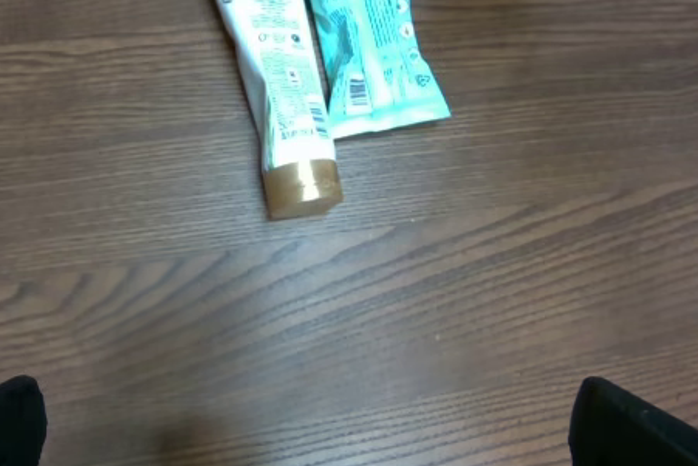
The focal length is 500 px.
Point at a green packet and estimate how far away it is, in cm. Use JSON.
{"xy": [387, 96], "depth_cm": 34.0}
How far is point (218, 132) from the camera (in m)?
0.35
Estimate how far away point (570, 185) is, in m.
0.37
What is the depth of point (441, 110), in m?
0.35
